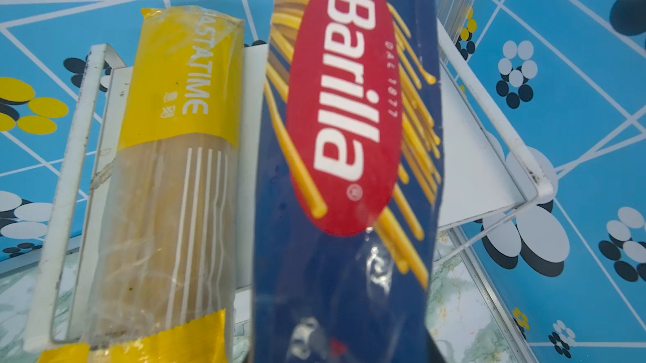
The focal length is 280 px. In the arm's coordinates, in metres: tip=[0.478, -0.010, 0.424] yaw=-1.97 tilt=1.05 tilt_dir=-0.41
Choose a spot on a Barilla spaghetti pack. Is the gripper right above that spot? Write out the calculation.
Barilla spaghetti pack: pixel (344, 355)
Going straight down, the gripper lands at: (332, 318)
Gap right in the picture ≈ 0.001 m
Gap up in the picture ≈ -0.012 m
Picture right, in the arm's axes = (cos(yaw), sin(yaw)) = (cos(-1.97), sin(-1.97)) = (-0.389, -0.921)
Picture up, in the arm's axes = (-sin(yaw), cos(yaw)) = (0.921, -0.389)
Move = gap right · picture right + gap up · picture up = 0.001 · (-0.389, -0.921) + (-0.012) · (0.921, -0.389) = (-0.011, 0.004) m
Target = tip + move = (0.478, -0.010) + (-0.011, 0.004) = (0.467, -0.006) m
Distance to move = √((-0.011)² + 0.004²) = 0.012 m
Lined up (within 0.02 m)? 0.012 < 0.02, so yes
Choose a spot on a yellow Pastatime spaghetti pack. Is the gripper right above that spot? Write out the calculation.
Yellow Pastatime spaghetti pack: pixel (155, 347)
Going straight down, the gripper lands at: (332, 318)
Gap right in the picture ≈ -0.074 m
Gap up in the picture ≈ -0.010 m
Picture right, in the arm's axes = (cos(yaw), sin(yaw)) = (cos(-1.97), sin(-1.97)) = (-0.389, -0.921)
Picture up, in the arm's axes = (-sin(yaw), cos(yaw)) = (0.921, -0.389)
Move = gap right · picture right + gap up · picture up = -0.074 · (-0.389, -0.921) + (-0.010) · (0.921, -0.389) = (0.020, 0.072) m
Target = tip + move = (0.478, -0.010) + (0.020, 0.072) = (0.498, 0.062) m
Distance to move = √(0.020² + 0.072²) = 0.075 m
Lined up (within 0.02 m)? 0.075 ≥ 0.02, so no
